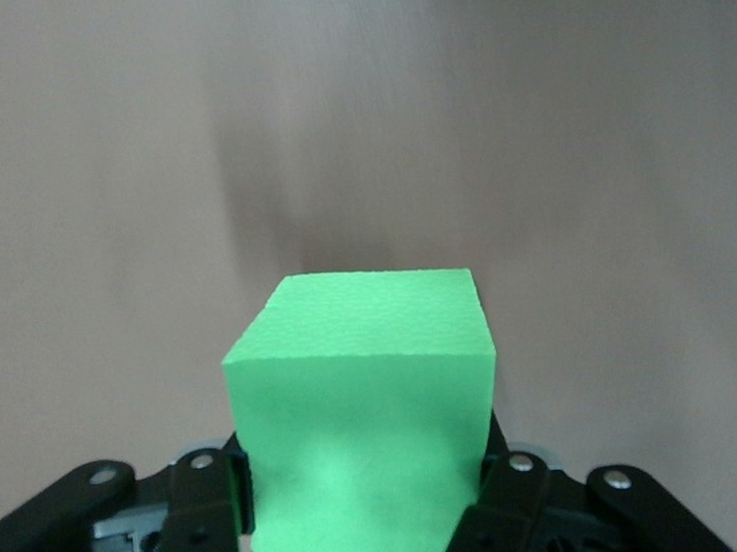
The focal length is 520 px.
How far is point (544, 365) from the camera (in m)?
0.19
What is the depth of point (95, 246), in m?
0.20
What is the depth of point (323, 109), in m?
0.18
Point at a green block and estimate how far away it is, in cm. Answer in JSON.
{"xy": [359, 378], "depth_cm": 11.0}
